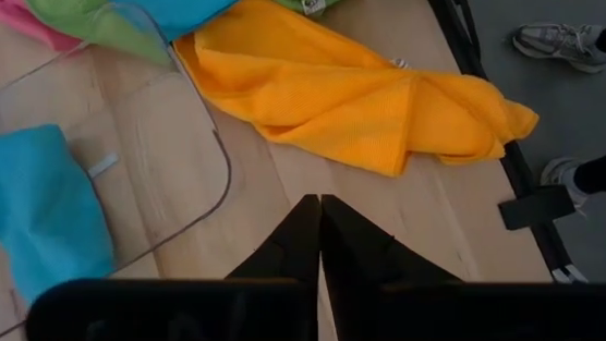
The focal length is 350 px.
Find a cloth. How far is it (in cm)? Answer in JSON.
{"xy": [291, 77], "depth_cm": 31.5}
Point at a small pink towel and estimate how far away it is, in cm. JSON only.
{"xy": [0, 1], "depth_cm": 34.0}
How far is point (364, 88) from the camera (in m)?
0.300
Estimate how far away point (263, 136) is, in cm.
33.8
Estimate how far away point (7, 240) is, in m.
0.304
